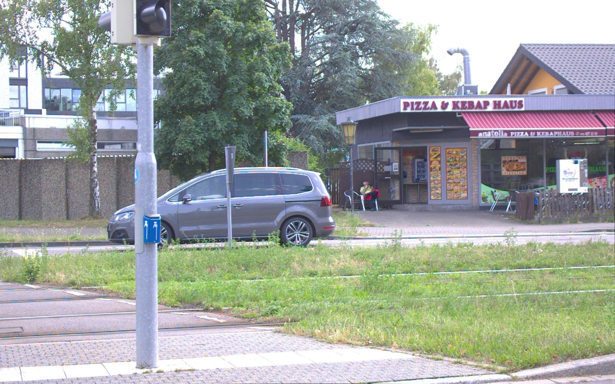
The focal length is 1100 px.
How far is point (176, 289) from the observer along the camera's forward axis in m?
13.5

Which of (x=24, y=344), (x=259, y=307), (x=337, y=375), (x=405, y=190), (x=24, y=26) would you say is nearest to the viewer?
(x=337, y=375)

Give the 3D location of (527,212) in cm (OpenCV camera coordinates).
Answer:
(709, 77, 3514)

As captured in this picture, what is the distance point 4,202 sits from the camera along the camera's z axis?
41.7 meters

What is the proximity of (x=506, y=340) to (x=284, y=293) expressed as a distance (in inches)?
183

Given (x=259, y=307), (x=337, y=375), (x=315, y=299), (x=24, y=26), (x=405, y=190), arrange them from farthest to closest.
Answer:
1. (x=405, y=190)
2. (x=24, y=26)
3. (x=315, y=299)
4. (x=259, y=307)
5. (x=337, y=375)

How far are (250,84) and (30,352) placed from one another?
2433cm

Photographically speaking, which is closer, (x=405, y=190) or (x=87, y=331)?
(x=87, y=331)

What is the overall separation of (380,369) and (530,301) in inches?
177

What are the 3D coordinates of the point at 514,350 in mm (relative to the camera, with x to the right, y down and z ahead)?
(1606, 1242, 8437)

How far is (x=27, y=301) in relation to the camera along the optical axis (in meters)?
13.2

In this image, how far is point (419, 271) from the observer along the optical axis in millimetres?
16303

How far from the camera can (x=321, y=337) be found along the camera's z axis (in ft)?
31.3

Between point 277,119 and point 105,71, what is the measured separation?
6444 mm

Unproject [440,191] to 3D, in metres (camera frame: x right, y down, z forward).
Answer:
(4.89, 0.13, 39.59)

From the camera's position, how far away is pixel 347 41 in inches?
2421

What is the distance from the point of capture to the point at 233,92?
33.5 meters

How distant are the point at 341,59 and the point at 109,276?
47017mm

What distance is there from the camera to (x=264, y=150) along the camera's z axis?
34.3m

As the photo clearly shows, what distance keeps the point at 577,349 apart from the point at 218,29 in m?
26.2

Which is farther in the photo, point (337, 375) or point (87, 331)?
point (87, 331)

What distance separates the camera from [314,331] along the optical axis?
9.80 metres

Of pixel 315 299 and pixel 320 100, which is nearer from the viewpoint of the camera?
pixel 315 299
